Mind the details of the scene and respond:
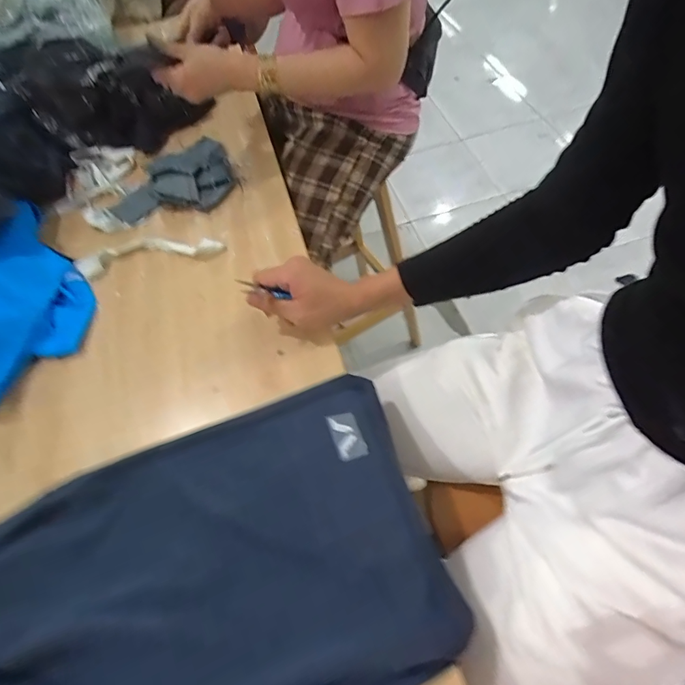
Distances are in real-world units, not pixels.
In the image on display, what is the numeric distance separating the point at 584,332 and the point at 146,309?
1.875 feet

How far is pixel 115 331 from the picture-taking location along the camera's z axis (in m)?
0.605

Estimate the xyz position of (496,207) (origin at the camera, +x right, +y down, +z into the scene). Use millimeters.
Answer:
(667, -588, 1849)

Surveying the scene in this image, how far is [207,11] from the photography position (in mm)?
666

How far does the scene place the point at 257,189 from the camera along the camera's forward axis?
2.408 feet

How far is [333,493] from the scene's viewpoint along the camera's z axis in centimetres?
46.3

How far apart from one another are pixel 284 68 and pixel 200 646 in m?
0.712

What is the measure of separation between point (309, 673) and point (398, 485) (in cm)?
18.3

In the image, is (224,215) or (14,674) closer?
(14,674)

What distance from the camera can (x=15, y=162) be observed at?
688 mm

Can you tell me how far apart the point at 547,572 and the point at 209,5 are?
899 millimetres

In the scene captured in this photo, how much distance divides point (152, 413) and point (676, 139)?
0.619 meters

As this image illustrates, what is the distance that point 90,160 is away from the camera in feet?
2.558

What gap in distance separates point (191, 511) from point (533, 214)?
1.526 ft

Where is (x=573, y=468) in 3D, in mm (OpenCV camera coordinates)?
(234, 128, 431)

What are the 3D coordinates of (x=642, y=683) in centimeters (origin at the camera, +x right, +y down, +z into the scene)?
(27.5, 31.2, 39.0)

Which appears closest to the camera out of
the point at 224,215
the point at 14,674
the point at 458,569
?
the point at 14,674

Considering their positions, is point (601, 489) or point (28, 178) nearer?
point (601, 489)

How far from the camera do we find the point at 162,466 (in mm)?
454

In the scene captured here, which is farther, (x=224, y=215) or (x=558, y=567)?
(x=224, y=215)

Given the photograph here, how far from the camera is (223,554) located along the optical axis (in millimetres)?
428

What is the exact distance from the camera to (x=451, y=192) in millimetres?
1799

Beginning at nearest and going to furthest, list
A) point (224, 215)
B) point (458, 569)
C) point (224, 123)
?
point (458, 569) < point (224, 215) < point (224, 123)
